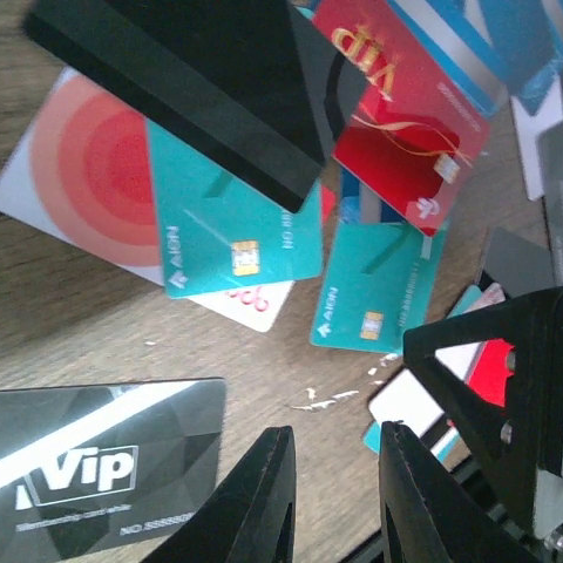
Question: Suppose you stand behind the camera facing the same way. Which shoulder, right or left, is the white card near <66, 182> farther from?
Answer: right

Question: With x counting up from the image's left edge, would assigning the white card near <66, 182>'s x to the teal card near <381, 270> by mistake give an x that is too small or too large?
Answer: too small

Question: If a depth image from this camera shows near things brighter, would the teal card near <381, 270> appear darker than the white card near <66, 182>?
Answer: yes

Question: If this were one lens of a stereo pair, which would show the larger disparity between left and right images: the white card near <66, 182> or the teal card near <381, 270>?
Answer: the white card

